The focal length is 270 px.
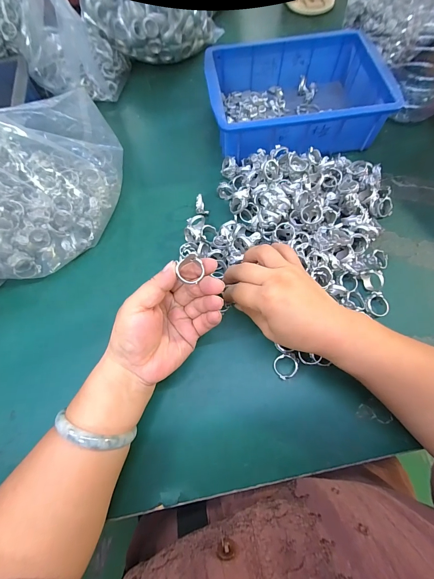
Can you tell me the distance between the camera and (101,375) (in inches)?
8.83

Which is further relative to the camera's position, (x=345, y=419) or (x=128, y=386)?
(x=345, y=419)

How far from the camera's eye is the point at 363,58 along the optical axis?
39.0 centimetres

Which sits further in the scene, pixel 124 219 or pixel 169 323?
pixel 124 219

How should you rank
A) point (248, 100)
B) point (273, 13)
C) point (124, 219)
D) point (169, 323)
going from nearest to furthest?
point (169, 323) < point (124, 219) < point (248, 100) < point (273, 13)

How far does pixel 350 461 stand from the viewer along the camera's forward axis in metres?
0.259

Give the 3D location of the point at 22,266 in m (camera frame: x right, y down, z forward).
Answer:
(-0.241, -0.029, 0.331)

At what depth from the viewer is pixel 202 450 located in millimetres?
264

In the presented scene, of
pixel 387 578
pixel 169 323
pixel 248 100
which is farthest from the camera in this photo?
pixel 248 100

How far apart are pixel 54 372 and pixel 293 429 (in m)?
0.269

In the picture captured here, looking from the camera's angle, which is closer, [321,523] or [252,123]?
[321,523]

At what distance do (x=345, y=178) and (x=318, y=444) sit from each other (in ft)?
1.066

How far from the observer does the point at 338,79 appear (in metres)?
0.450

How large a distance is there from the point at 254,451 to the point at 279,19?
802 millimetres

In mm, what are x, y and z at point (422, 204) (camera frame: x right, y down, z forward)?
(283, -116, 368)

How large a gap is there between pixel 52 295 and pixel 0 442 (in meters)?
0.160

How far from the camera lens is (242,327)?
12.14 inches

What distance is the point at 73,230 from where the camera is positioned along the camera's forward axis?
34.5 centimetres

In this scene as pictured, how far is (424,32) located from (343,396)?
532 mm

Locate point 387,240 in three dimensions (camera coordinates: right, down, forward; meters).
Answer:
(0.221, -0.064, 0.347)

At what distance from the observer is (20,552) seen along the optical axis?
0.184 metres

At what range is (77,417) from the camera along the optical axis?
21.6 centimetres

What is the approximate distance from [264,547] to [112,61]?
2.189ft
